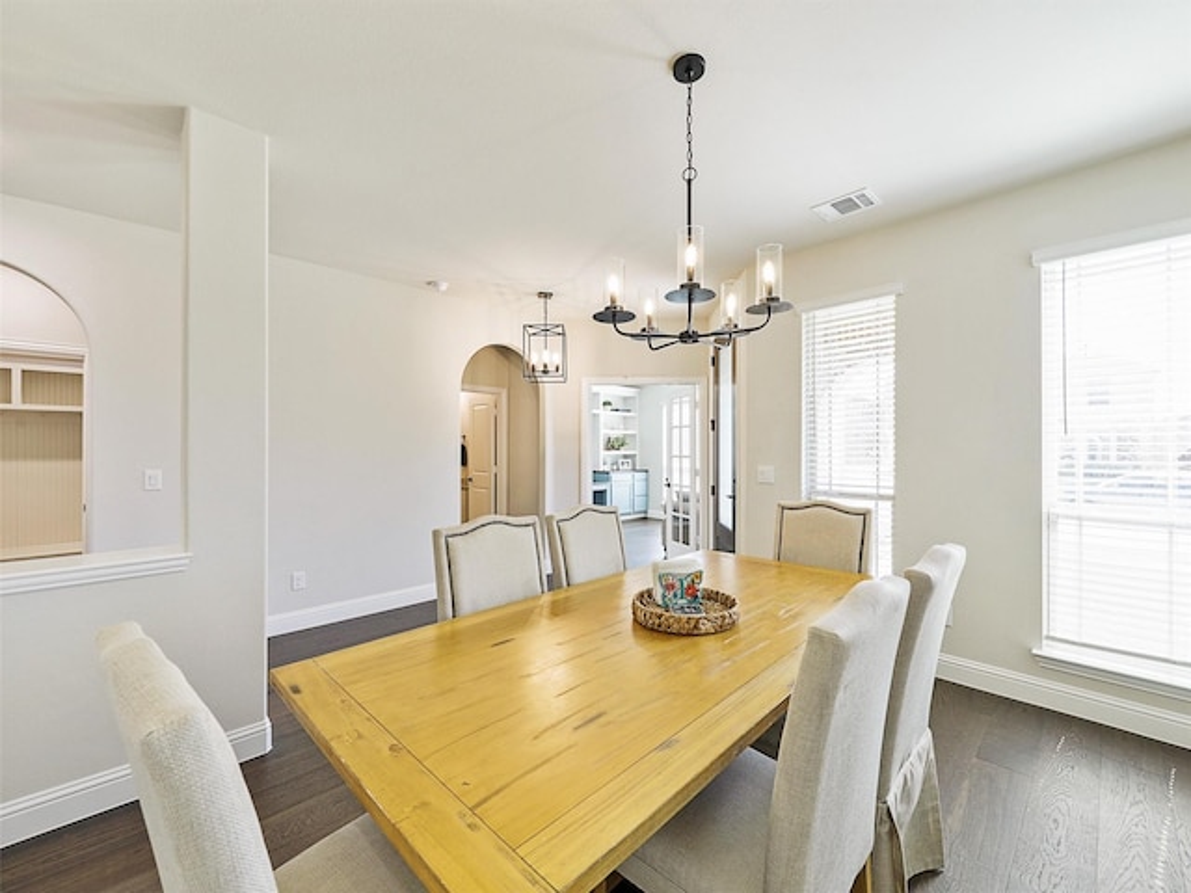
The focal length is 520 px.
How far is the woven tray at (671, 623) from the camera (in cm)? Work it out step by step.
Edge pixels: (631, 611), (738, 611)
True size ≈ 34.3 cm
Size in pixels = 738 - 631 = 107 px
Depth = focal length × true size / size in pixels = 520 × 34.3 / 107 = 166.7 cm
